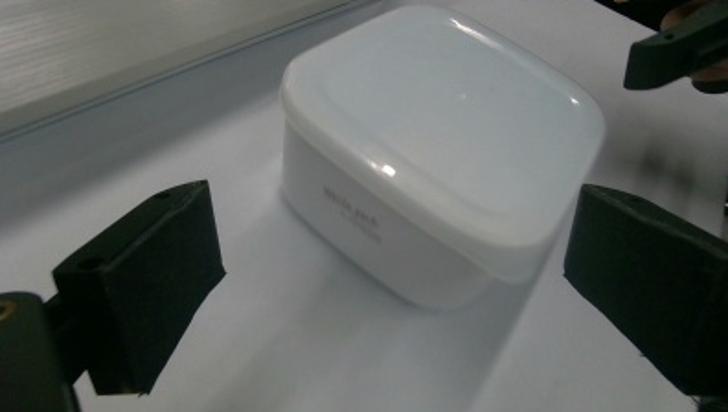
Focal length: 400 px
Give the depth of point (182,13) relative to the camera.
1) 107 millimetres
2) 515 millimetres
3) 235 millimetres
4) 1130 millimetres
3
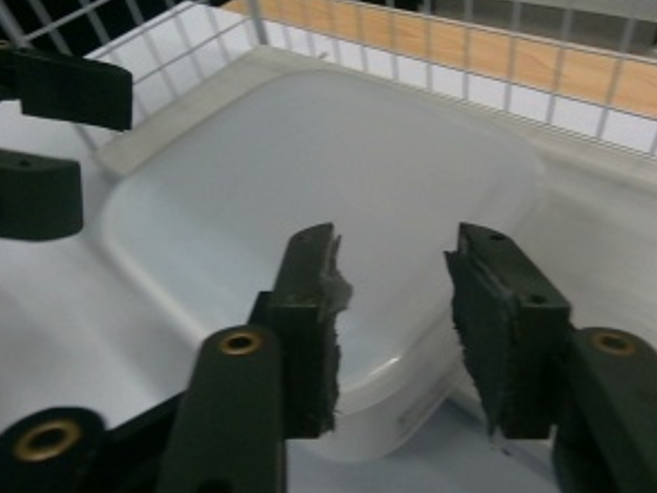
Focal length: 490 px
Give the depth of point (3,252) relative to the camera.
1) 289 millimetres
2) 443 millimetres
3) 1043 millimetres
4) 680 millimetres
1
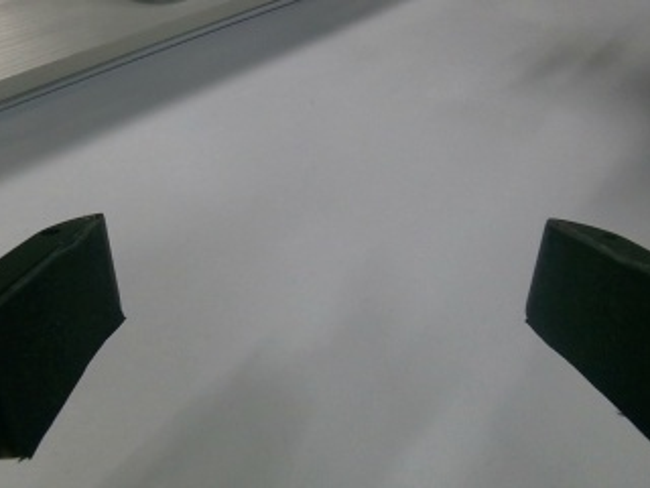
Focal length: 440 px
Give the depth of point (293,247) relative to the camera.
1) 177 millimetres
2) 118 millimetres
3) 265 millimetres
1
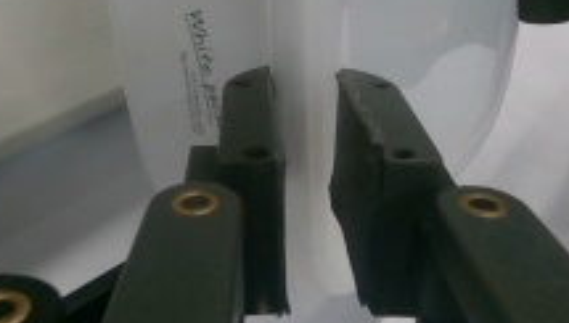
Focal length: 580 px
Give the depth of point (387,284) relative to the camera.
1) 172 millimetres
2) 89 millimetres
2
